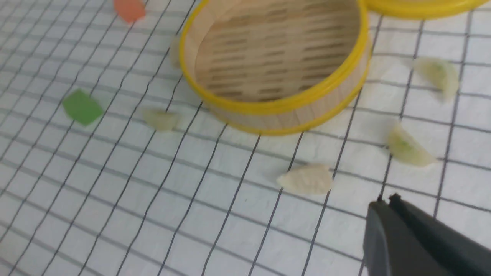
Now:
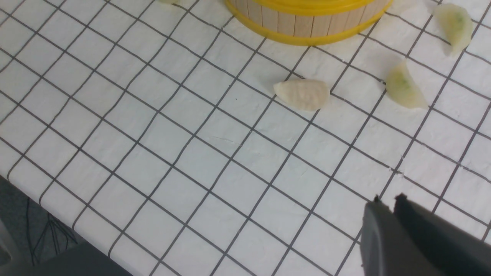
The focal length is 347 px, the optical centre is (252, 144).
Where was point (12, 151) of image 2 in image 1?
out of view
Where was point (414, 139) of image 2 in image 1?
[439, 198]
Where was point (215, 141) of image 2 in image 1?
[235, 248]
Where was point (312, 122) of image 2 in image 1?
[326, 204]
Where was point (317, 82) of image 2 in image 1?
[317, 167]
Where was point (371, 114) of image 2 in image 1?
[384, 182]
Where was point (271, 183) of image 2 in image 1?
out of view
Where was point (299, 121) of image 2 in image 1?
[313, 207]
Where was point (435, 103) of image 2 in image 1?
[448, 154]
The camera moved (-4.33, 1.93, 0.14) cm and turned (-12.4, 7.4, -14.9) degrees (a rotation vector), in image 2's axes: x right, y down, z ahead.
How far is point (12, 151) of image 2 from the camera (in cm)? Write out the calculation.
Same point in image 1: out of view, so can't triangulate
Estimated depth ≈ 39.0 cm
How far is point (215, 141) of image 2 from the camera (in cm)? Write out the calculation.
Same point in image 1: (235, 248)
Lens distortion: small
Corrected for the turn = (235, 248) rotated by (12.4, -7.4, 14.9) degrees = (175, 159)
Disparity in x = 175 - 215 = -40 px
Pixels from centre = 175 - 252 = -77 px
Depth = (focal length * move right - pixels from centre * move ahead) / disparity = (347 * (-4.33) - (-77) * 0.14) / (-40) = (-1502.51 - (-10.78)) / (-40) = -1491.73 / (-40) = 37.3 cm
